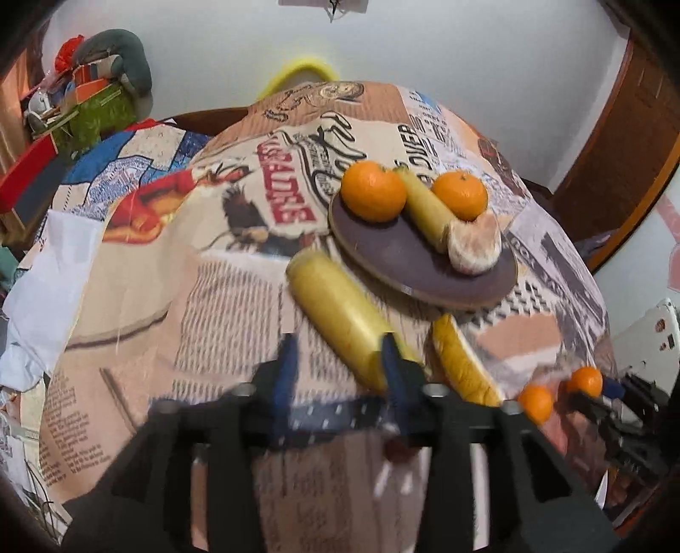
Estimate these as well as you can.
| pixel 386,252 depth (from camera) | 22.0 cm |
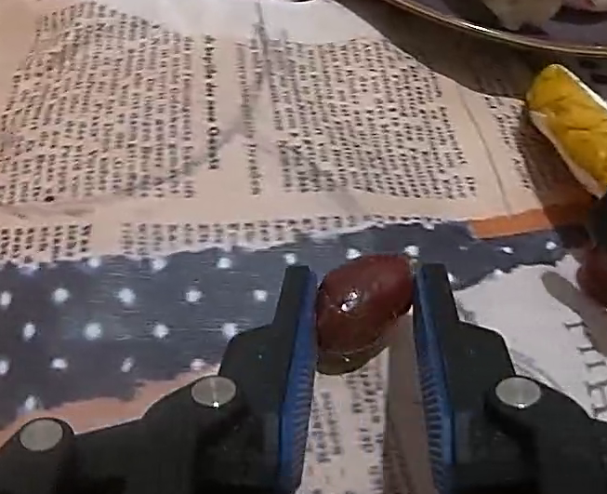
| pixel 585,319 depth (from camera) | 14.8 cm |
